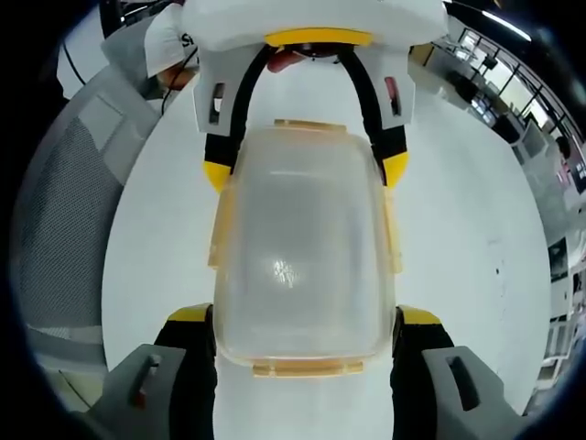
### Please report the distance between the lens and the point at (x=219, y=299). In meters, please.
~0.101 metres.

### What depth does the camera see the point at (x=438, y=276) at? In meters, please.
~0.184 metres.

### Find the real distance, not the image one, between the point at (x=455, y=210) and the point at (x=219, y=299). In meters, please.
~0.313 metres.

### Give the 3D distance separating the point at (x=438, y=276) and the point at (x=242, y=130). In meters, please.
~0.249 metres.

### If I'm looking through this camera, how far away is the point at (x=242, y=130)? In meters, please.
~0.113 metres.

